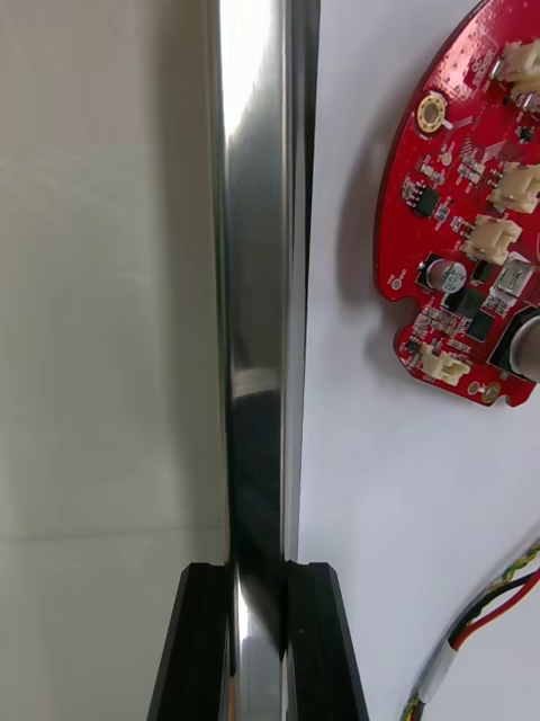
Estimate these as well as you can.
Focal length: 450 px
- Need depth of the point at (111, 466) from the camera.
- approx. 121 mm
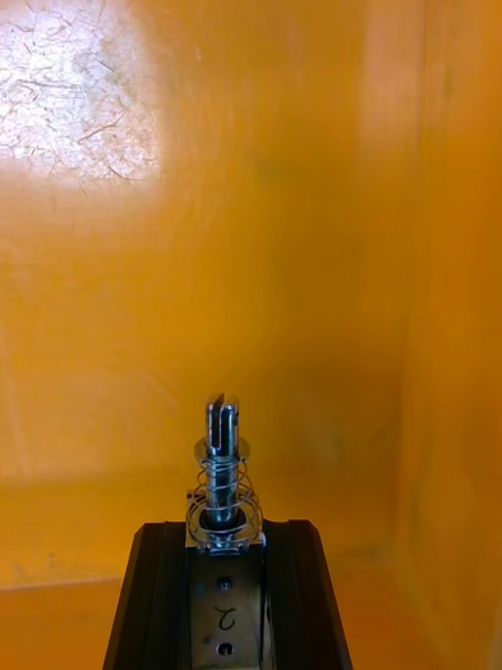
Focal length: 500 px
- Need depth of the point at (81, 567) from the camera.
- approx. 216 mm
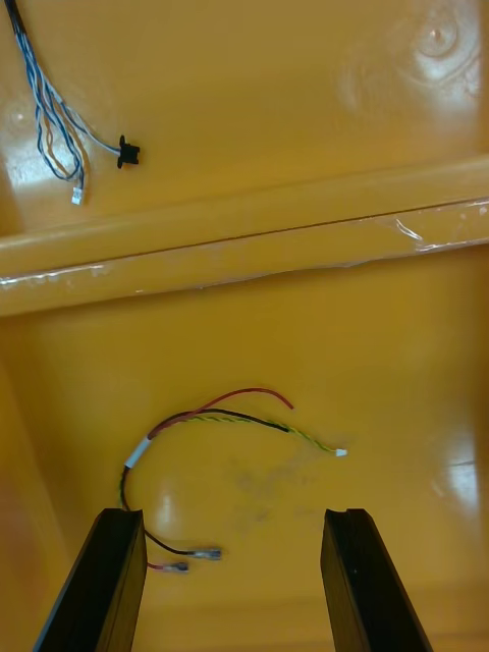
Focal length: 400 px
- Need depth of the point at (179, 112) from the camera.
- approx. 199 mm
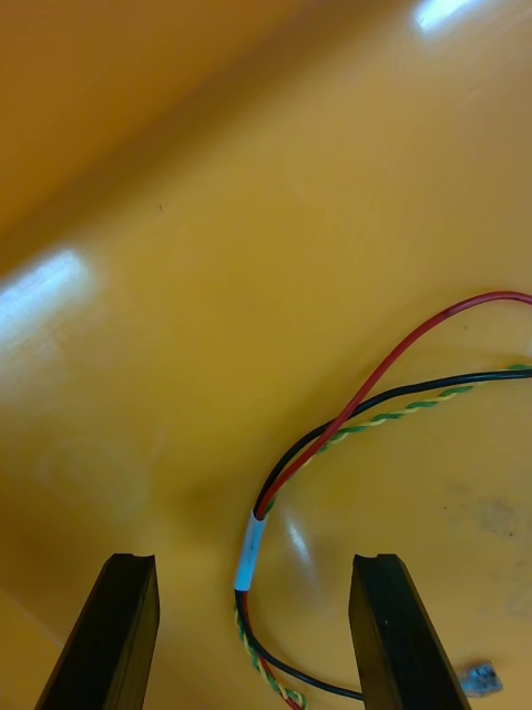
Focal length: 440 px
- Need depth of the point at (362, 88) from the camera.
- approx. 85 mm
